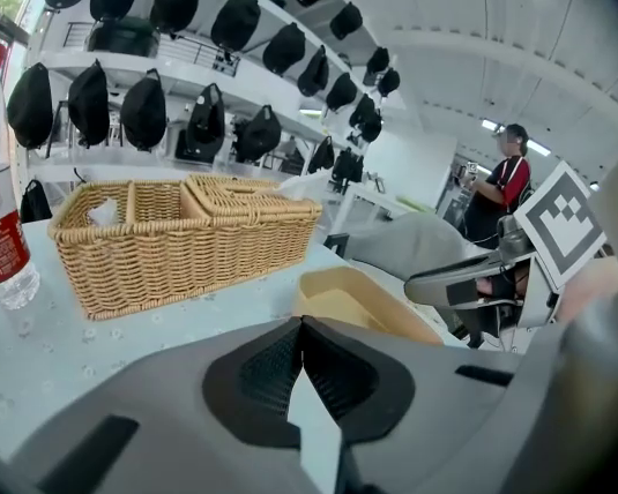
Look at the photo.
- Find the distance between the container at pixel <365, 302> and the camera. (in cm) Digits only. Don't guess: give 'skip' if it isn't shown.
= 23.7
